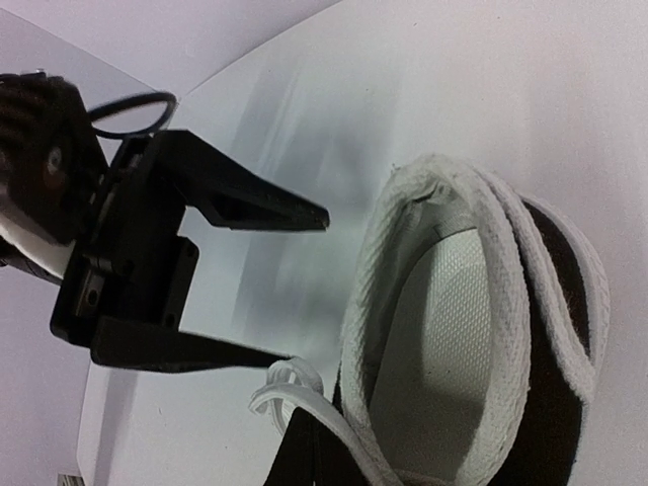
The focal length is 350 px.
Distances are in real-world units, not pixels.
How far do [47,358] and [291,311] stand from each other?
1.697 ft

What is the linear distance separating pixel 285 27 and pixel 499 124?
0.33 metres

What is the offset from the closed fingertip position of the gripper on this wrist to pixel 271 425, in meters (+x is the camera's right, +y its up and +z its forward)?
(-0.025, -0.052, 0.087)

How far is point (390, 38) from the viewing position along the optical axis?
0.22 meters

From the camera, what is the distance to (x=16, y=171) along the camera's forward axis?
0.203 feet

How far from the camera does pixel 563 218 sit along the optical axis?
111mm

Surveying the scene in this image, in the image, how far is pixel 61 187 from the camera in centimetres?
8.6

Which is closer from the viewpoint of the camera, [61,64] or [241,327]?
[241,327]

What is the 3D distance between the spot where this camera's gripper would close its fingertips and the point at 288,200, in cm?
8.8

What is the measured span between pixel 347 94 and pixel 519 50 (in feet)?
0.41

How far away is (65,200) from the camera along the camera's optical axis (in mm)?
91

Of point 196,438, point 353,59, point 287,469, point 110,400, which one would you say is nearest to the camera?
point 287,469

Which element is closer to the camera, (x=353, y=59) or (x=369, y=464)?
(x=369, y=464)

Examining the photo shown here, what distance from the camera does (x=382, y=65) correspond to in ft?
0.72

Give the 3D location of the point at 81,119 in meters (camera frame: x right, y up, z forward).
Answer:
(-0.071, 0.037, 0.084)

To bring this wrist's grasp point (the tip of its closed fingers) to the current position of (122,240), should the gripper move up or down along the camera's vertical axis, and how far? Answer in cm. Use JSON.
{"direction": "up", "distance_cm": 5.3}

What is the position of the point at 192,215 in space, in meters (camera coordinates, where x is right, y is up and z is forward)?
(-0.130, 0.030, 0.349)

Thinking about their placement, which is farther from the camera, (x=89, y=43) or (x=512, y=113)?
(x=89, y=43)

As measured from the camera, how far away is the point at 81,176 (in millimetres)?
99

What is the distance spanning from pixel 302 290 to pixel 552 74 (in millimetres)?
180

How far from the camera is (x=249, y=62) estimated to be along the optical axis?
15.72 inches

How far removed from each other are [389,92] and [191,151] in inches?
5.19

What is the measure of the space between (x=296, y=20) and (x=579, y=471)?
1.502 feet

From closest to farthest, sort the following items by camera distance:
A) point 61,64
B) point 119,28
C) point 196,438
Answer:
point 196,438 → point 119,28 → point 61,64

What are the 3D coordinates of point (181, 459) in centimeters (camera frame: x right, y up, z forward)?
(-10.9, -17.4, 23.0)

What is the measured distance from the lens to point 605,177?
104 mm

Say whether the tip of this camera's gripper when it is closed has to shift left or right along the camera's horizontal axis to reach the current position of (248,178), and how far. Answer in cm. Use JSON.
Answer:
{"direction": "left", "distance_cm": 2.8}
